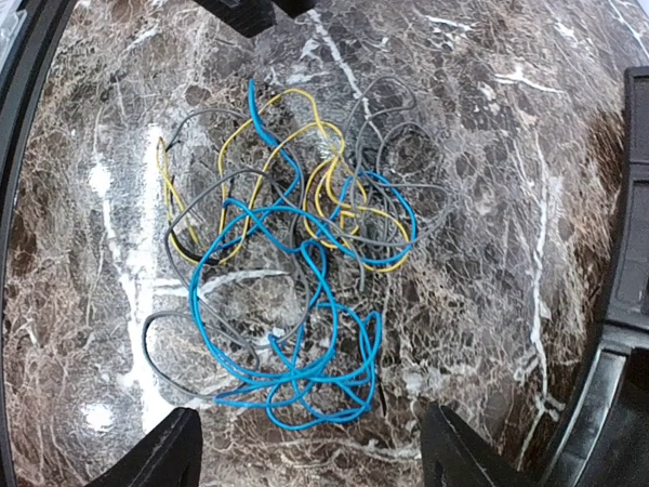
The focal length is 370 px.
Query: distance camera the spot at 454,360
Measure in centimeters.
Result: 18.9 cm.
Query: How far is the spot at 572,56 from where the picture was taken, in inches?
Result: 10.3 in.
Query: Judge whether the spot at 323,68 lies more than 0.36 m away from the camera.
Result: Nope.
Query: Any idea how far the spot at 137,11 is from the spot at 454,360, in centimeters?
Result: 33.3 cm.
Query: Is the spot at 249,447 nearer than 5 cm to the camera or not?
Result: Nope.
